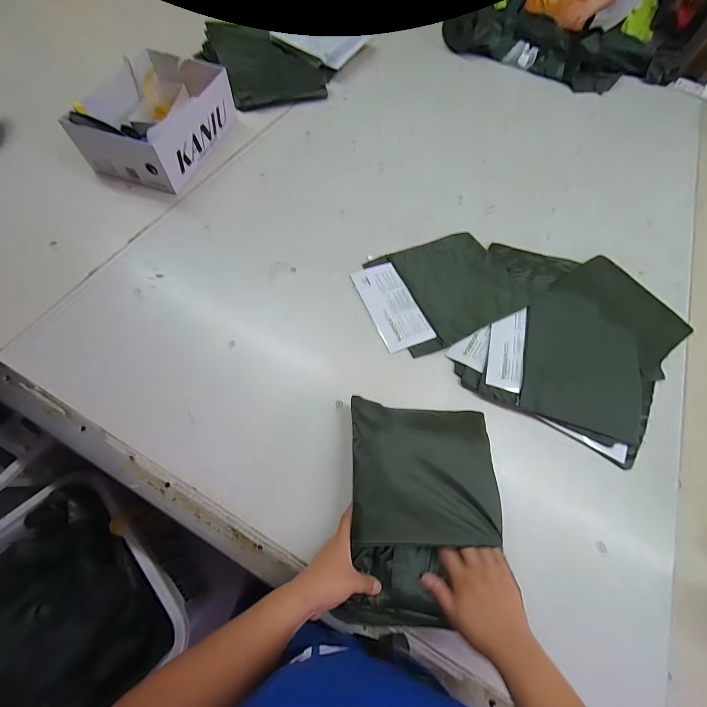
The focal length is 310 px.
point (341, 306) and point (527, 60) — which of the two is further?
point (527, 60)

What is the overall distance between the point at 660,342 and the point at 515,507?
503mm

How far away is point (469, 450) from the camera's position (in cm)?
51.0

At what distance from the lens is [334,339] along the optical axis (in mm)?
631

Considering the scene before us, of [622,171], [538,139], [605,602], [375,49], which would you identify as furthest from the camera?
[375,49]

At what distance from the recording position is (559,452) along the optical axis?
1.823 ft

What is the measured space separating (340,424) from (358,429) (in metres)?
0.065

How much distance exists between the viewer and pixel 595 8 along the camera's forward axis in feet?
4.179

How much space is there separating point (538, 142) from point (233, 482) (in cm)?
130.1

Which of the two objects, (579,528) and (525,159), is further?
(525,159)

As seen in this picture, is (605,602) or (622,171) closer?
(605,602)

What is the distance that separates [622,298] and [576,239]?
0.734 feet

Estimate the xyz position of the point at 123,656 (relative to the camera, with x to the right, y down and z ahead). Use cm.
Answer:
(-56.5, 74.6, 76.1)

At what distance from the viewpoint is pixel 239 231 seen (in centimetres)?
75.0

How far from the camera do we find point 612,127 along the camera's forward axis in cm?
102.0

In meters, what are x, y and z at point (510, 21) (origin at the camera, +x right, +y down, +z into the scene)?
(0.571, -1.207, 1.124)

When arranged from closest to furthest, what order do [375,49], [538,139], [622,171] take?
1. [622,171]
2. [538,139]
3. [375,49]

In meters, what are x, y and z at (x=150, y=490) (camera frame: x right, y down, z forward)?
(-0.317, 0.214, 0.482)

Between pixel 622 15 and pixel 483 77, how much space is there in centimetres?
112.1

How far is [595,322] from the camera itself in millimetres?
667

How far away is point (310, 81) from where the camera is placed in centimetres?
100.8

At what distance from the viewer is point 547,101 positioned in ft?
3.646

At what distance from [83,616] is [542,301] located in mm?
1367
